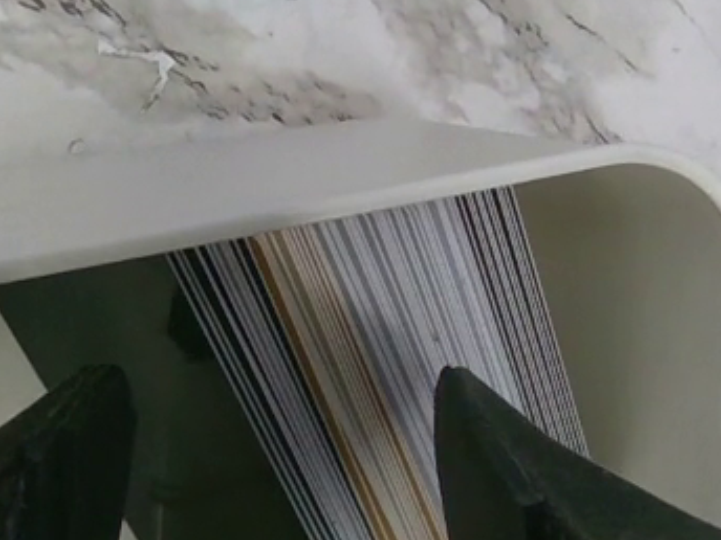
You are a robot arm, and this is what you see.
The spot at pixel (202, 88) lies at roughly 18 cm from the camera.
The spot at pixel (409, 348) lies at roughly 16 cm from the camera.
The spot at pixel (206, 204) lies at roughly 12 cm from the camera.
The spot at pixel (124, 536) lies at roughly 19 cm from the camera.
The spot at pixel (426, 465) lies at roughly 17 cm from the camera.
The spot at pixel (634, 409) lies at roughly 18 cm from the camera.
